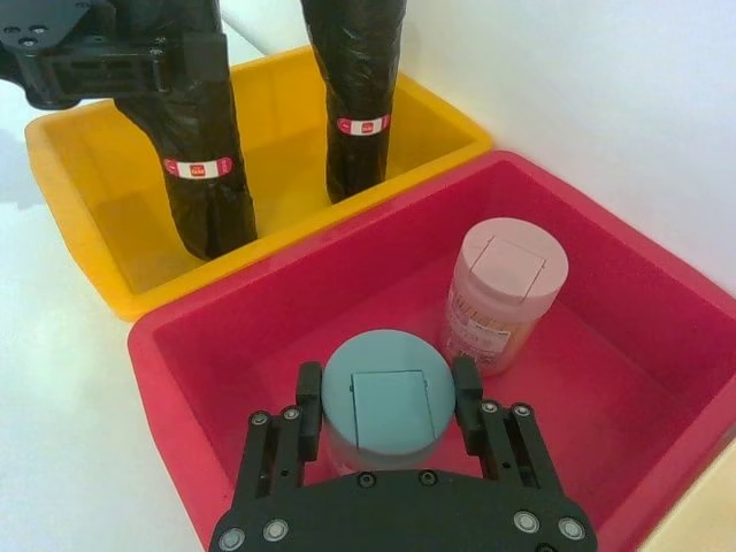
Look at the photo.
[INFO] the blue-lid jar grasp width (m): 0.046
